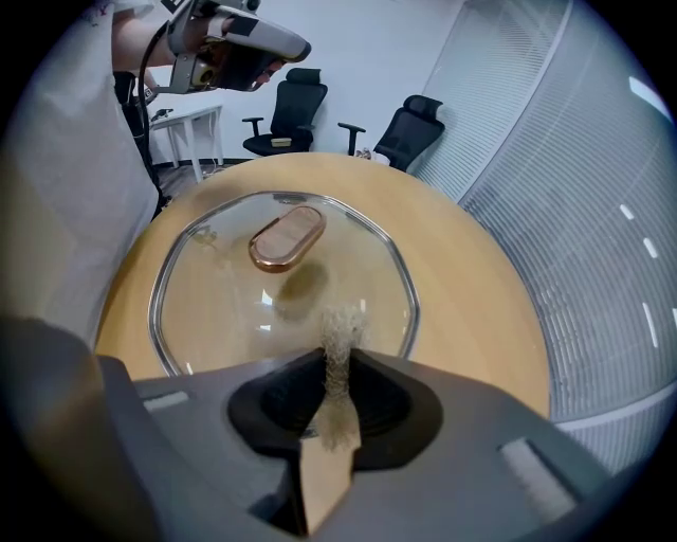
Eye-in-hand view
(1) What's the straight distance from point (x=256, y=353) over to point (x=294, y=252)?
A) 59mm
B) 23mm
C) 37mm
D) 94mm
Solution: D
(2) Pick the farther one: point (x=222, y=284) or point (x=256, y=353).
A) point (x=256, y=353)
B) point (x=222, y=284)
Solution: B
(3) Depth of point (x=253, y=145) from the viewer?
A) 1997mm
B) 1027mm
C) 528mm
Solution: B
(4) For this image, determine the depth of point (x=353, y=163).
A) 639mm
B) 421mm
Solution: B
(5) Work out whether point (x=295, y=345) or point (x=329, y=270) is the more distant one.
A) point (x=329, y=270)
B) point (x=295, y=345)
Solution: A
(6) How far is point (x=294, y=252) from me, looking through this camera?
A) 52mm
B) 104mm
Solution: B
